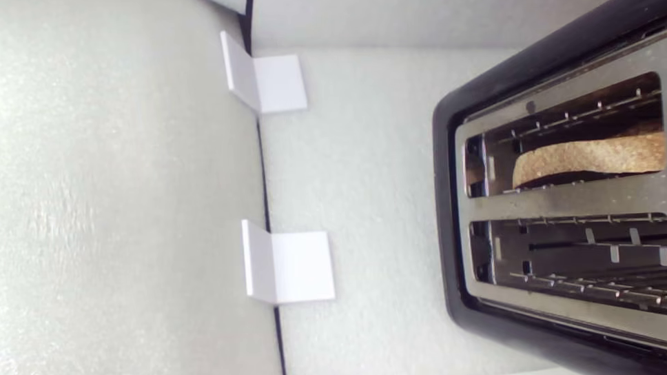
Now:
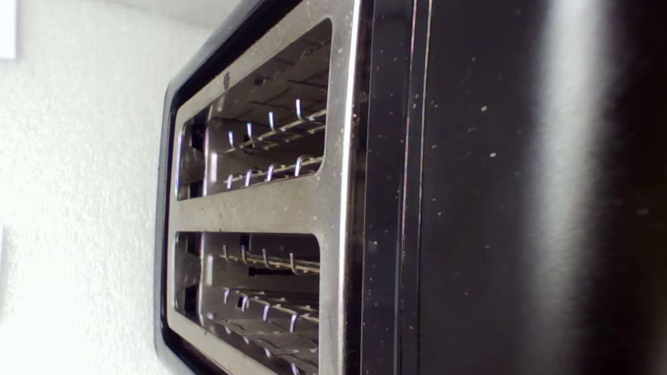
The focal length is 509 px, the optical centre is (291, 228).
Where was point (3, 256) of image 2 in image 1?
[329, 253]
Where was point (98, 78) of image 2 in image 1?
[364, 110]
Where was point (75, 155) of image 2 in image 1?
[360, 173]
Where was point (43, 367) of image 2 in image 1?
[371, 329]
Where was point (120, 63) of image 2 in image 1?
[376, 95]
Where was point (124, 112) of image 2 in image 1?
[386, 134]
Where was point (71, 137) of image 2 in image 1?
[354, 160]
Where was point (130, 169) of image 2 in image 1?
[399, 178]
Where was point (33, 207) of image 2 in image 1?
[341, 215]
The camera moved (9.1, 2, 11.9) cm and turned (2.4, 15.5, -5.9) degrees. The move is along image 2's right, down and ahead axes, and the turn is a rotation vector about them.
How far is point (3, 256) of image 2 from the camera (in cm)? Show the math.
Same point in image 1: (329, 253)
Lens distortion: small
Without the rotation = (329, 253) rotated by (-2.4, -15.5, 5.9) degrees = (186, 272)
Shift in x = 186 − 3 = 183 px
Pixels from centre = 186 − 291 = -105 px
Depth = (focal length × move right − pixels from centre × move ahead) ÷ shift = (509 × 9.1 − (-105) × 11.9) ÷ 183 = (4631.9 − (-1249.5)) ÷ 183 = 5881.4 ÷ 183 = 32.1 cm
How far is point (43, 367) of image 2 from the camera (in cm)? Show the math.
Same point in image 1: (371, 329)
Lens distortion: small
Without the rotation = (371, 329) rotated by (-2.4, -15.5, 5.9) degrees = (221, 352)
Shift in x = 221 − 43 = 178 px
Pixels from centre = 221 − 291 = -70 px
Depth = (focal length × move right − pixels from centre × move ahead) ÷ shift = (509 × 9.1 − (-70) × 11.9) ÷ 178 = (4631.9 − (-833)) ÷ 178 = 5464.9 ÷ 178 = 30.7 cm
